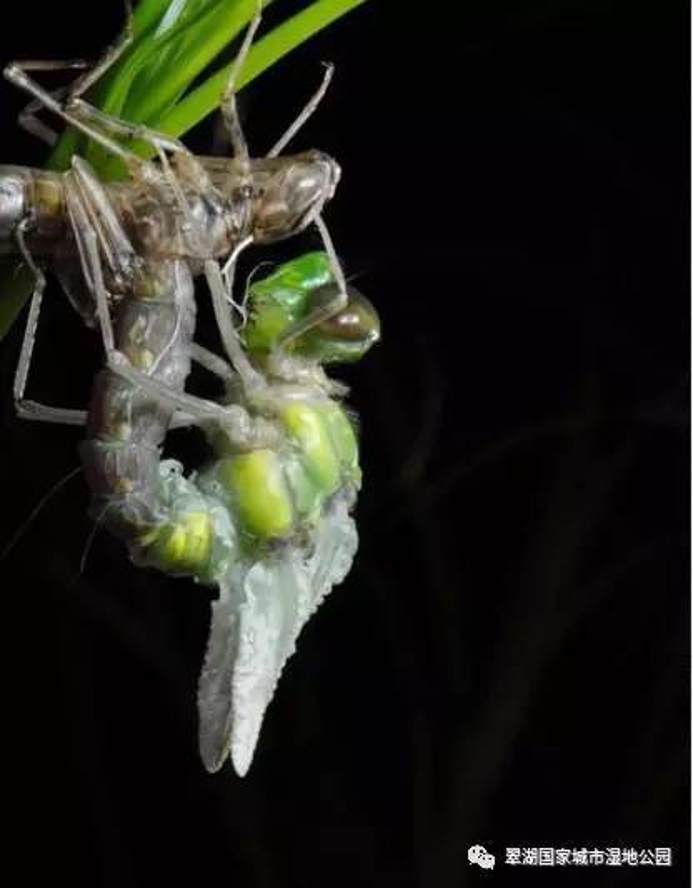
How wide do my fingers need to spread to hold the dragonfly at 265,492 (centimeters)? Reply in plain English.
The width across the dragonfly at 265,492 works out to 1.2 cm.

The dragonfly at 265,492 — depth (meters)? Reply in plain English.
The camera sees the dragonfly at 265,492 at a depth of 0.144 m.

